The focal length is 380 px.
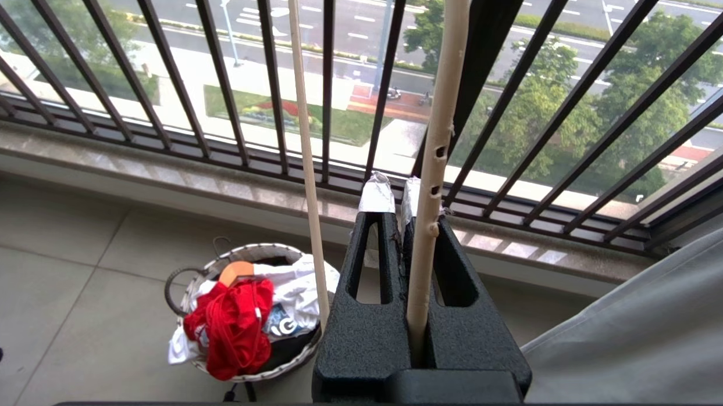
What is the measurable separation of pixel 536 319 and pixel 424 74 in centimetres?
96.4

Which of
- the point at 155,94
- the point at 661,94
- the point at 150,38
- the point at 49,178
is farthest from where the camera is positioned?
the point at 49,178

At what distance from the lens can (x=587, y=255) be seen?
1.144 metres

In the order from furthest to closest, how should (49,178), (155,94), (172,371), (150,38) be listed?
(49,178) > (172,371) > (155,94) > (150,38)

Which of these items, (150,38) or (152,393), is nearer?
(150,38)

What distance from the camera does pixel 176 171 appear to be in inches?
46.80

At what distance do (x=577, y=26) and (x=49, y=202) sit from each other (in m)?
1.708

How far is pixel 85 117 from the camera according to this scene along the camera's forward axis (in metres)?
1.131

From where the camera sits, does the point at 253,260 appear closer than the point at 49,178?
Yes

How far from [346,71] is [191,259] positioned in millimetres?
895

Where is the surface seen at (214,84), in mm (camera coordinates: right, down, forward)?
(-361, -293, 937)

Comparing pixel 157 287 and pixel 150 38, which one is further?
pixel 157 287

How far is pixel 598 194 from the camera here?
104.3 centimetres

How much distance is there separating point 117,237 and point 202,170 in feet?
1.491

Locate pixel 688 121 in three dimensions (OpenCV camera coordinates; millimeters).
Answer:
(675, -169, 770)

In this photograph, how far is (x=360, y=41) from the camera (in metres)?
0.750

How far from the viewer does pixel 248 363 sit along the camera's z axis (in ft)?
2.759

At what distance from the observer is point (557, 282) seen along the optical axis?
48.61 inches

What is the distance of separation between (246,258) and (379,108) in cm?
53.9

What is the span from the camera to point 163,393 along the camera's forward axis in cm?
114.0

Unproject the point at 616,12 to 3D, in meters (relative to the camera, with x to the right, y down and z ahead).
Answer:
(0.409, -0.307, 0.601)

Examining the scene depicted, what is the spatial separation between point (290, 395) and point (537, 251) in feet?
2.829

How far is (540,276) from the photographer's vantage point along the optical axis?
1.226 metres
